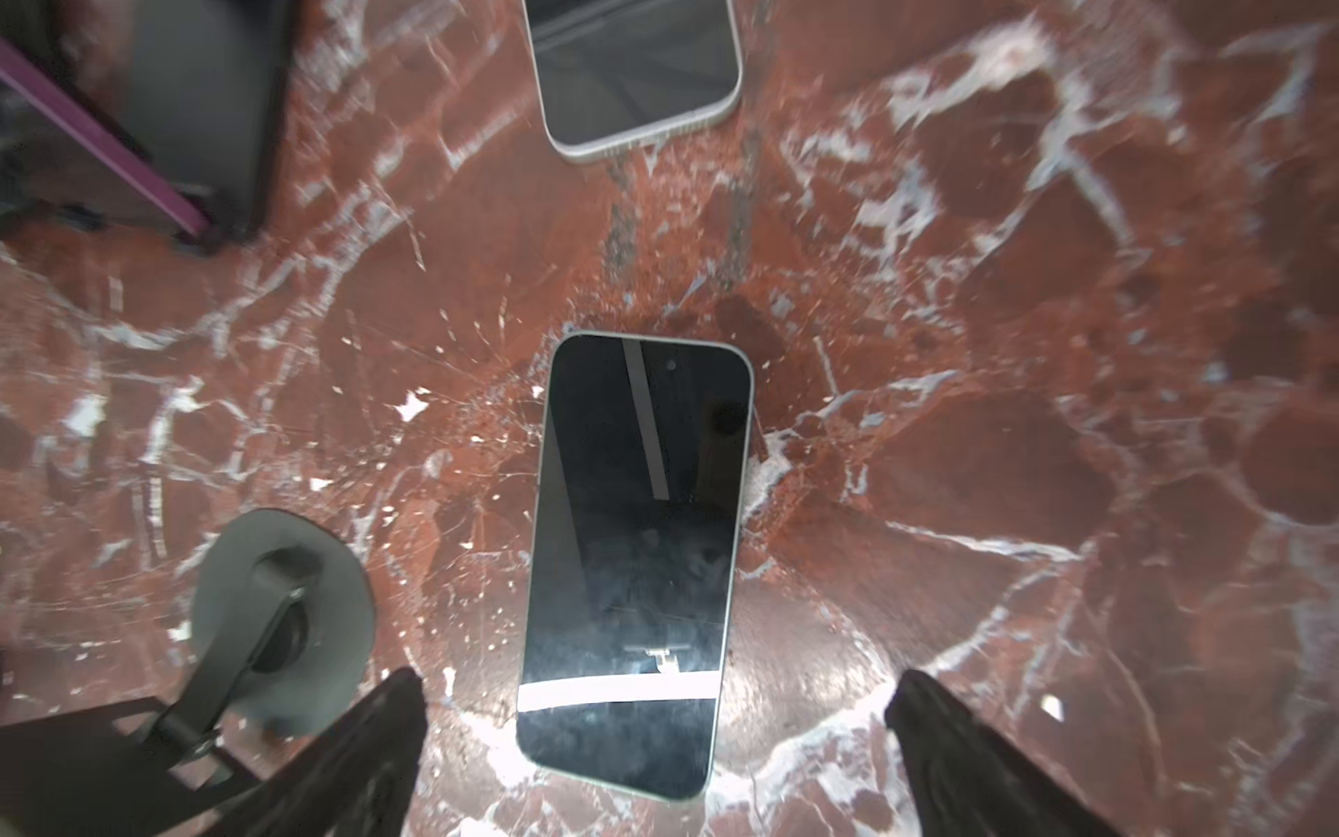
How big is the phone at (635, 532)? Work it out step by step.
True size ≈ 15.2 cm
Opposite edges: (611, 786), (655, 339)
Size in pixels = √((655 - 611)² + (786 - 339)²) = 449 px
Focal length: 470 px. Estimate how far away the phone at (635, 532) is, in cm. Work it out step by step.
Depth = focal length · true size / size in pixels = 470 · 15.2 / 449 = 15.9 cm
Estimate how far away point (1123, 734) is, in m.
0.149
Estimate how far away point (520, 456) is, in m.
0.179
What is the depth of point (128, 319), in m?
0.205
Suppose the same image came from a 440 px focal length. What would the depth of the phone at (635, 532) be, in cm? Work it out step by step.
Depth = focal length · true size / size in pixels = 440 · 15.2 / 449 = 14.9 cm
